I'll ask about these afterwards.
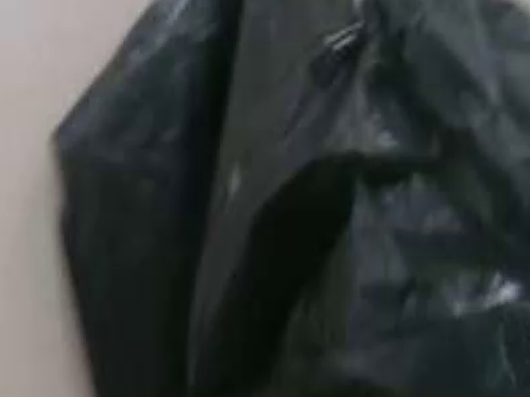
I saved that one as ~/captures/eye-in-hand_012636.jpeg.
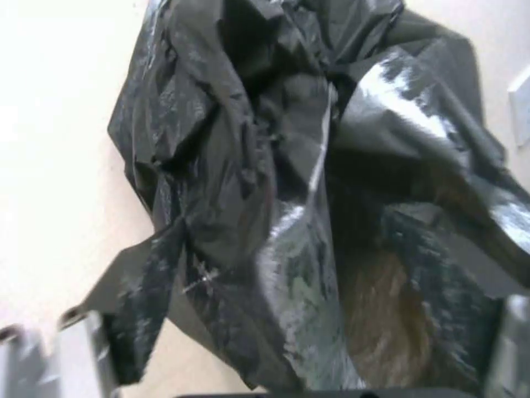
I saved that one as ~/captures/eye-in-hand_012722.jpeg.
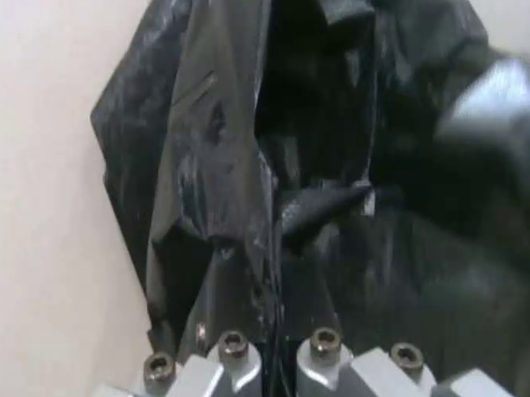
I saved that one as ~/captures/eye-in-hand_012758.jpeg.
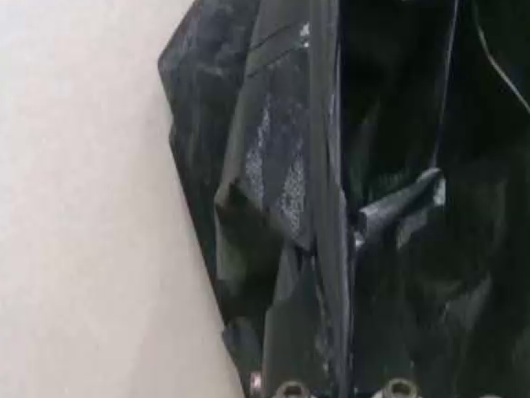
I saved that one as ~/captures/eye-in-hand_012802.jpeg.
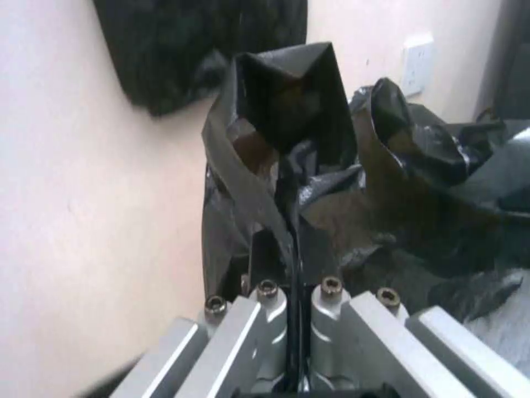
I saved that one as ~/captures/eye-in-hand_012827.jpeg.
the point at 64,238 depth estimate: 387 millimeters
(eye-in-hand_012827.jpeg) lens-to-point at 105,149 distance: 372 millimeters
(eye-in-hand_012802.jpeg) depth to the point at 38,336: 269 millimeters
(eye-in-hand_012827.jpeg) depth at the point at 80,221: 391 millimeters
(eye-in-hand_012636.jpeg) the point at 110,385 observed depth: 320 millimeters
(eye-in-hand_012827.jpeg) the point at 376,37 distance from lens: 533 millimeters
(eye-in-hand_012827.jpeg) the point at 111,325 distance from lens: 480 millimeters
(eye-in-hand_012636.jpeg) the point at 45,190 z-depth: 326 millimeters
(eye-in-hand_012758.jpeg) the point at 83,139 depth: 251 millimeters
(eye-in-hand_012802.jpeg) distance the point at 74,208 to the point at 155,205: 45 millimeters
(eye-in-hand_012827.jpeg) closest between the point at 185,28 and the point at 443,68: the point at 185,28
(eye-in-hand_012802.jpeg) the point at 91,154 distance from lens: 262 millimeters
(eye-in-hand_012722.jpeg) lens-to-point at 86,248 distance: 253 millimeters
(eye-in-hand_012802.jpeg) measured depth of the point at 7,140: 251 millimeters
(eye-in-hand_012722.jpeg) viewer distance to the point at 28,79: 221 millimeters
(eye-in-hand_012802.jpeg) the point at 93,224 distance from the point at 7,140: 54 millimeters
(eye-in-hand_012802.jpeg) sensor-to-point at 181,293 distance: 287 millimeters
